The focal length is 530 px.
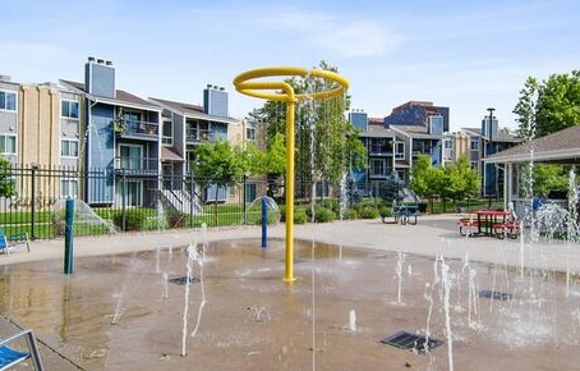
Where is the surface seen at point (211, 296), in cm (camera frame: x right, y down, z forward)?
(-126, 178, 855)

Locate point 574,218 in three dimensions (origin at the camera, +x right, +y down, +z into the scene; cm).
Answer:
(1224, 140, 2243)

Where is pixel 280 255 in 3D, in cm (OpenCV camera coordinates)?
(-24, 178, 1353)

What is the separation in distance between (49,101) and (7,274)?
30.2m

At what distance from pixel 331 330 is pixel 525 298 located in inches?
153

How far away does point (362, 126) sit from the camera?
60.9m

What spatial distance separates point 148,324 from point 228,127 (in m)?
45.3

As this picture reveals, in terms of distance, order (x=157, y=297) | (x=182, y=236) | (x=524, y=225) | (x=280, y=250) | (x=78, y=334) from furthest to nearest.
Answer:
(x=524, y=225) > (x=182, y=236) > (x=280, y=250) > (x=157, y=297) > (x=78, y=334)

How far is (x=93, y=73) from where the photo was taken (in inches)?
1587

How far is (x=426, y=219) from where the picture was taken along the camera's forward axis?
95.1ft

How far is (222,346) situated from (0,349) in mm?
2154

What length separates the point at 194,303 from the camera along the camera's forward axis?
8.05 metres

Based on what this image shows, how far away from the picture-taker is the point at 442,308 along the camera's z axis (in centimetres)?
780

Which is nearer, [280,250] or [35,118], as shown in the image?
[280,250]

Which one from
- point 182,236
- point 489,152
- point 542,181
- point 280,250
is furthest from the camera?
point 489,152

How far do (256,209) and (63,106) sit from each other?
787 inches

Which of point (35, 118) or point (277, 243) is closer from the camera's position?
point (277, 243)

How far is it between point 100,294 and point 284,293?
9.79 feet

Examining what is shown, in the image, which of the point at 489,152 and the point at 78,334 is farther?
the point at 489,152

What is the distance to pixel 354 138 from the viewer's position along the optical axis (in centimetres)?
4622

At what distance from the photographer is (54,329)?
663 centimetres

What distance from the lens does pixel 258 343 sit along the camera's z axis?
5996 millimetres

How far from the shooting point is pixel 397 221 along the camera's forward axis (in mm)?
26174
